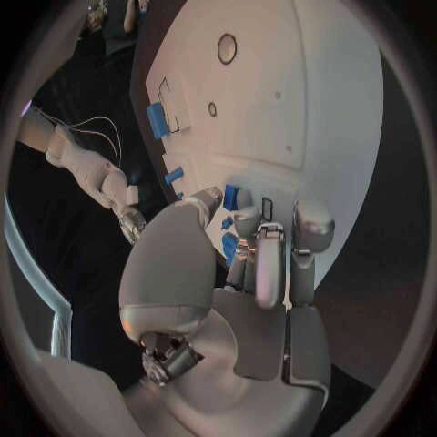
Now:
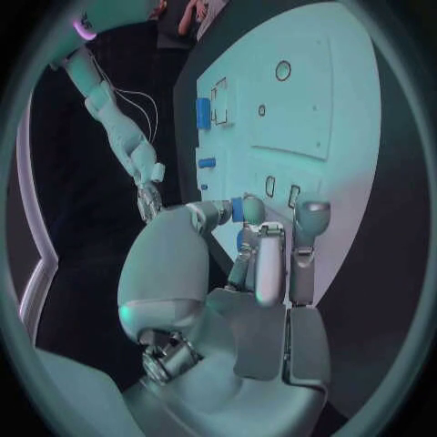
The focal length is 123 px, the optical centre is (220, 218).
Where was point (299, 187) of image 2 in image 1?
[272, 200]
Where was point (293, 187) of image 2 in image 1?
[264, 199]
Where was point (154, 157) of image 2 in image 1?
[125, 181]
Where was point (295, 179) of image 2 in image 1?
[266, 191]
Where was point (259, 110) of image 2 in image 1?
[209, 110]
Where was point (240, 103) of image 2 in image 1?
[189, 103]
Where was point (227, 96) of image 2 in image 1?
[172, 101]
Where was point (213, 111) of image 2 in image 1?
[166, 118]
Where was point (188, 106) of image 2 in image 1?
[146, 112]
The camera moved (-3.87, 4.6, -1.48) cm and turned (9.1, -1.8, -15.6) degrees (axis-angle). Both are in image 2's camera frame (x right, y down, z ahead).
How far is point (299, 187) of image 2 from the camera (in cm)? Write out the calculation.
In image 1: (272, 200)
Lens distortion: too large to triangulate
Depth ≈ 12.1 cm
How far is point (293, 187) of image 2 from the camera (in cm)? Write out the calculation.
In image 1: (264, 199)
Lens distortion: too large to triangulate
Depth ≈ 12.9 cm
